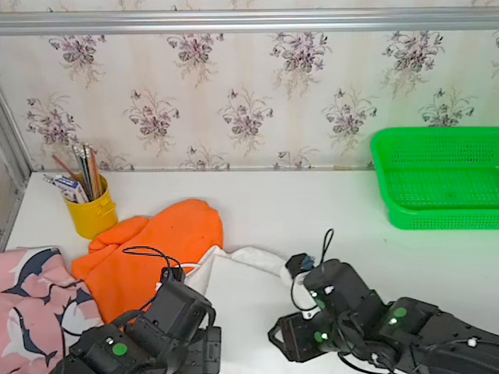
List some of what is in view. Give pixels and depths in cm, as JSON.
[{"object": "green plastic basket", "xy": [432, 179], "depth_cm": 122.7}]
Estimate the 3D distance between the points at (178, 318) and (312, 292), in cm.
17.2
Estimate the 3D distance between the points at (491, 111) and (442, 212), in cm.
29.0
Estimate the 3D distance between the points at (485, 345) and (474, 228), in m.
0.69
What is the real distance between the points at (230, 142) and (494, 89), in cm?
59.2
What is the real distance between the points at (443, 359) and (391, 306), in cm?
10.0
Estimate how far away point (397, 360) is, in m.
0.59
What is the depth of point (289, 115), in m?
1.17
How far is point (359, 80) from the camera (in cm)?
110.8
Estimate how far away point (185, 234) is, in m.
1.05
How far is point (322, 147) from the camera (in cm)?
122.9
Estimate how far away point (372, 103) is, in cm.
115.1
